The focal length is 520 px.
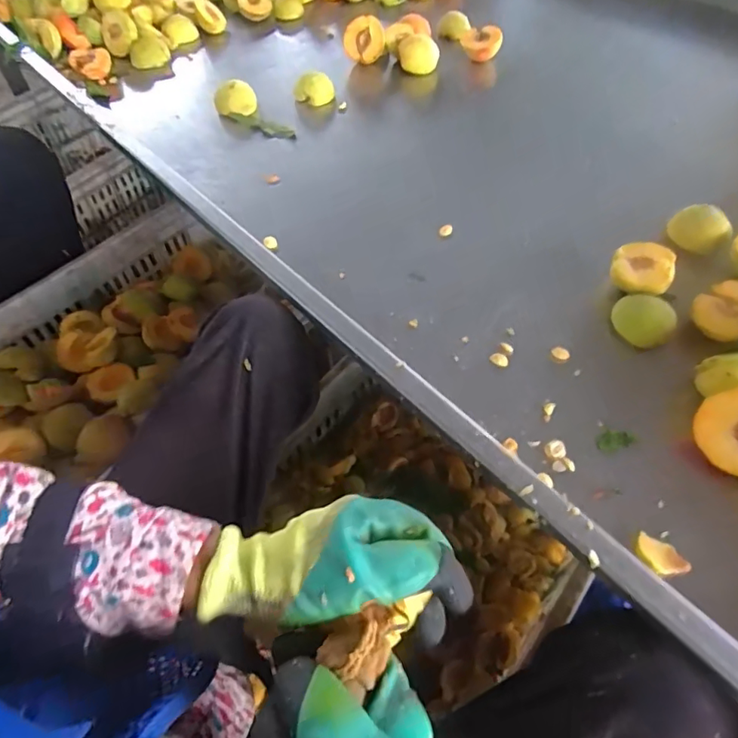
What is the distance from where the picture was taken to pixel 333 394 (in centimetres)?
64.3

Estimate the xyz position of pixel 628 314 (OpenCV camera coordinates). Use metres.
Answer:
(0.254, -0.053, 0.510)

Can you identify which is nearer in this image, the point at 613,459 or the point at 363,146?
the point at 613,459

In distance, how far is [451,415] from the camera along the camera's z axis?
401 millimetres

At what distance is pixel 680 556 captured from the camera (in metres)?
0.382

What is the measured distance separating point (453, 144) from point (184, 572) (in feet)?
2.198

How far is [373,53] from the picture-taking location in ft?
2.839

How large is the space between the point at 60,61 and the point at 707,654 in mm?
1099

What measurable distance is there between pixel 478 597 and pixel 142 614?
13.70 inches

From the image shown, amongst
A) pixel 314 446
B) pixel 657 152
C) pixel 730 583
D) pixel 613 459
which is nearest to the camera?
pixel 730 583

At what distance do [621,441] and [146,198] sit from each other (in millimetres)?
973

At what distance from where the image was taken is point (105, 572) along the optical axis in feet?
0.924

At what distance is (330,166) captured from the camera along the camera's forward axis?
709 millimetres

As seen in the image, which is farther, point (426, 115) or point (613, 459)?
point (426, 115)

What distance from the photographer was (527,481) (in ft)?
1.214

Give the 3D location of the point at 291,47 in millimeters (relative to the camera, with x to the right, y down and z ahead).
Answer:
(-138, -575, 933)

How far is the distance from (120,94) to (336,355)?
621 millimetres

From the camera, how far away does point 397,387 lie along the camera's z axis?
1.369 feet

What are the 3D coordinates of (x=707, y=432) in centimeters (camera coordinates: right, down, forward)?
(27.2, 5.1, 42.1)

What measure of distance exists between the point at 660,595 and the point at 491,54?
84.9 centimetres

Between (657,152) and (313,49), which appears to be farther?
(313,49)

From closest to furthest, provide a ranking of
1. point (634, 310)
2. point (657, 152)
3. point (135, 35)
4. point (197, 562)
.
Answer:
point (197, 562), point (634, 310), point (657, 152), point (135, 35)

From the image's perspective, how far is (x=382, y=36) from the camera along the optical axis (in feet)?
2.815
